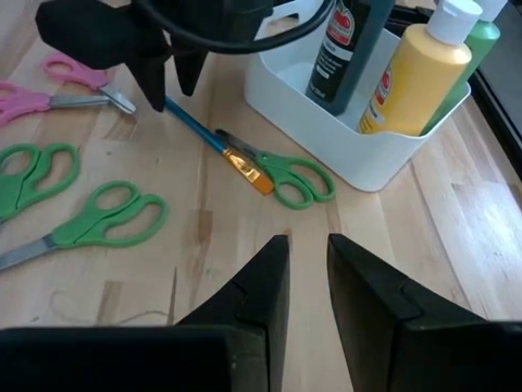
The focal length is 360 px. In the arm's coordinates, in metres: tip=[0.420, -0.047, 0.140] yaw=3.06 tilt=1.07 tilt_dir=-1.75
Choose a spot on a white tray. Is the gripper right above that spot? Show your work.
White tray: pixel (349, 152)
Spot straight below the gripper: (255, 377)
Gap right in the picture ≈ 0.070 m
Gap up in the picture ≈ 0.172 m
Picture right, in the arm's axes = (cos(yaw), sin(yaw)) = (cos(3.06), sin(3.06)) = (-0.997, 0.082)
Picture up, in the arm's axes = (-sin(yaw), cos(yaw)) = (-0.082, -0.997)
Move = gap right × picture right + gap up × picture up = 0.070 × (-0.997, 0.082) + 0.172 × (-0.082, -0.997) = (-0.084, -0.166) m
Target = tip + move = (0.420, -0.047) + (-0.084, -0.166) = (0.336, -0.213) m
Length of the move = √((-0.084)² + (-0.166)²) = 0.186 m
Lined up (within 0.02 m)? 0.186 ≥ 0.02, so no
